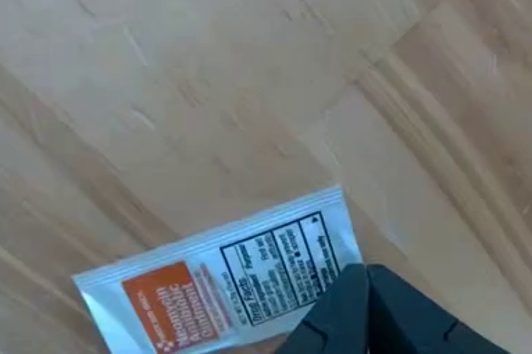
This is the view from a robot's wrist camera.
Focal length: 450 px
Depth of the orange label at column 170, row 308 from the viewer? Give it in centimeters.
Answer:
Approximately 10 centimeters.
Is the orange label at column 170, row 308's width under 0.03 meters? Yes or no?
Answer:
yes
